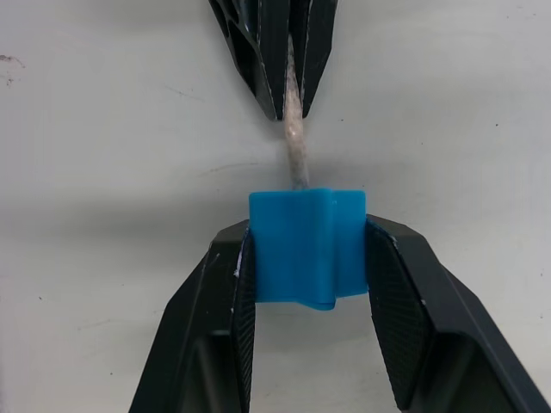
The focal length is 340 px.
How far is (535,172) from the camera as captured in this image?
0.386ft

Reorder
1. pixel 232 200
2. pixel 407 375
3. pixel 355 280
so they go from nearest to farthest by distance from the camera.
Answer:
pixel 407 375 → pixel 355 280 → pixel 232 200

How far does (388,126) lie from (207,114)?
6.1 cm

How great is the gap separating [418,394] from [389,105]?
0.284ft

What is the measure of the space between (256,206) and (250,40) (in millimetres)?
44

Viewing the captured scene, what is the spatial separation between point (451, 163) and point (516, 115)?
1.23 inches

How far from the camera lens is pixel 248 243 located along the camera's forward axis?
0.08 meters

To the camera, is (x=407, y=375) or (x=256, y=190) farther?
(x=256, y=190)

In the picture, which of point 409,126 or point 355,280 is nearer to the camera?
point 355,280

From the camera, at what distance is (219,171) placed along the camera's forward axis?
0.11 meters

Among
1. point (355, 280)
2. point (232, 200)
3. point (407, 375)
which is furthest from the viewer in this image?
point (232, 200)

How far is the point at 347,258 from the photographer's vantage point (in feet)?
0.29

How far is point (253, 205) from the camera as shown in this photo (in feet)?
0.29

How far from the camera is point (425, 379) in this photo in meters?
0.06

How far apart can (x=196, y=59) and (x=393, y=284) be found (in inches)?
3.70

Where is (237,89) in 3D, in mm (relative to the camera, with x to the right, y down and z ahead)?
(-13, -39, 114)

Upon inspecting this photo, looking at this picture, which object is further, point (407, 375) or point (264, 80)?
point (264, 80)

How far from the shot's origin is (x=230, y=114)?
0.11m

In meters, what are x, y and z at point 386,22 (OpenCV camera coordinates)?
(0.038, -0.062, 0.114)

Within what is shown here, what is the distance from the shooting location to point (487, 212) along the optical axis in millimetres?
115

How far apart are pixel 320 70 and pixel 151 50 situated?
5.7 cm

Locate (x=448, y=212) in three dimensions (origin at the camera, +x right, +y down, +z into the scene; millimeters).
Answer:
(59, 3, 113)

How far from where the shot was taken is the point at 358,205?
0.288ft
